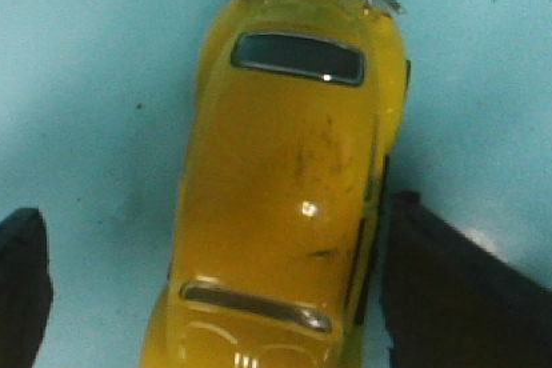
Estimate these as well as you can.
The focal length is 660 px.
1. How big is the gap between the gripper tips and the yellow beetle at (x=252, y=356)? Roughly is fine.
16 millimetres.
